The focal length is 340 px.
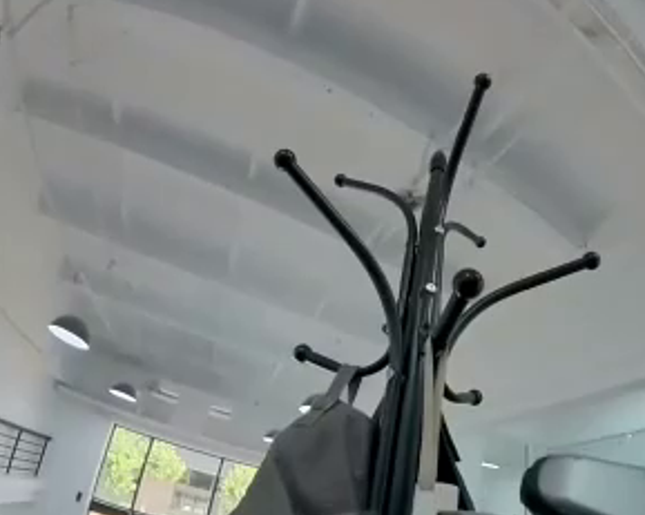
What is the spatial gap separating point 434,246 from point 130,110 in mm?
3471

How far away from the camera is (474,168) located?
7.865 feet

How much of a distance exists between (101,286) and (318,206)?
5486mm

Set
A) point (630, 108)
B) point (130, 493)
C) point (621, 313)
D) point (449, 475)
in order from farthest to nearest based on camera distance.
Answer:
point (130, 493) > point (621, 313) > point (630, 108) > point (449, 475)

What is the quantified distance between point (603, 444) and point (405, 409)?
4.752 meters

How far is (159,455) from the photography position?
5759 mm

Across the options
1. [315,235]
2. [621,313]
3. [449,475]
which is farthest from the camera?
[315,235]

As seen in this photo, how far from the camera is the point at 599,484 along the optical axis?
0.271ft

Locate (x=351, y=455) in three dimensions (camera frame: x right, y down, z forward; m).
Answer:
(0.018, 0.159, 0.242)

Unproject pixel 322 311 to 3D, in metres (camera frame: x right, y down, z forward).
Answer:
(-0.011, 0.658, 4.225)

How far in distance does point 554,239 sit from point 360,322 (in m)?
2.455

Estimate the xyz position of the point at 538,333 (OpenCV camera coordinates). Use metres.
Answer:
(1.943, 0.620, 2.586)

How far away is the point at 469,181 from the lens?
8.225 ft

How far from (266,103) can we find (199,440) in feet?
19.858

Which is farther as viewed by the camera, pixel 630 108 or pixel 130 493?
pixel 130 493

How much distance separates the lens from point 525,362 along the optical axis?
2577 millimetres

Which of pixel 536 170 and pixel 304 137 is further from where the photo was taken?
pixel 304 137

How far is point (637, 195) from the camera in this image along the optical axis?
2.002m

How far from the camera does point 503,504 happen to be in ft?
10.207

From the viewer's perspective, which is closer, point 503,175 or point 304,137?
point 503,175

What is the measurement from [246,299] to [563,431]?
4406 mm

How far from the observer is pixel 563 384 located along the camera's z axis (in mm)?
2091

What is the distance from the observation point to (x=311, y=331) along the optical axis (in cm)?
445.3
